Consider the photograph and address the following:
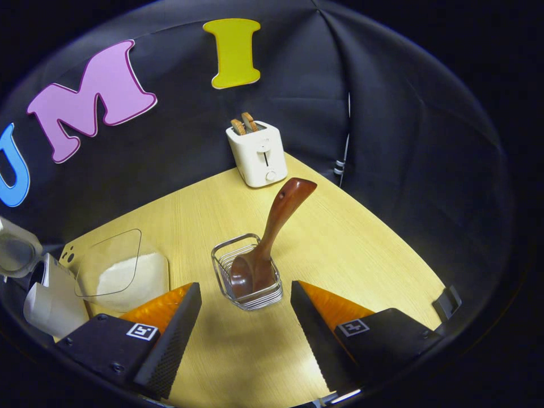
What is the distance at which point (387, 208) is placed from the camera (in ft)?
1.89

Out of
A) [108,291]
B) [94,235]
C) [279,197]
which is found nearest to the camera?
[279,197]

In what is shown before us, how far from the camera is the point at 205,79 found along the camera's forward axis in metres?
0.36

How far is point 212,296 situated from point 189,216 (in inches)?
10.91

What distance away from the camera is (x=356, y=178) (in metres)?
0.65

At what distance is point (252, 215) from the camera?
0.43 metres

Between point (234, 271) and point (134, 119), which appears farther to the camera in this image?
point (134, 119)

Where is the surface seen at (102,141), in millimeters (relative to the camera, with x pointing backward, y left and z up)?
(-300, 435, 200)

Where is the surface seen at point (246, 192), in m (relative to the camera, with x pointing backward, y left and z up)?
(-0.509, 0.070, 0.036)

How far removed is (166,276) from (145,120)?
1.463ft

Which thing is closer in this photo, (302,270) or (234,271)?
(234,271)

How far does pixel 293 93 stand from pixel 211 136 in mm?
323

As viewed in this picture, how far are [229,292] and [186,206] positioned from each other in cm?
38.0

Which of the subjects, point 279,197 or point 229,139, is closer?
point 279,197

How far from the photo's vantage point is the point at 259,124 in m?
0.51

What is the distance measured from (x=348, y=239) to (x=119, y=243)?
49.0 cm

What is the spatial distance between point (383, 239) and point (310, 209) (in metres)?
0.18

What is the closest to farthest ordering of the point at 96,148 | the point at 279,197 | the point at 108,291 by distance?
the point at 279,197 < the point at 108,291 < the point at 96,148

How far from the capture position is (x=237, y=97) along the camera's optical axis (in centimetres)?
46.6

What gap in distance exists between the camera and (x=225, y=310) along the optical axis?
247 mm

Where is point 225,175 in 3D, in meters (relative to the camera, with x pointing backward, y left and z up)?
(-0.609, 0.157, 0.114)

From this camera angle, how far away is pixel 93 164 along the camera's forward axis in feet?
1.06

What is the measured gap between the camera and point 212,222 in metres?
0.43
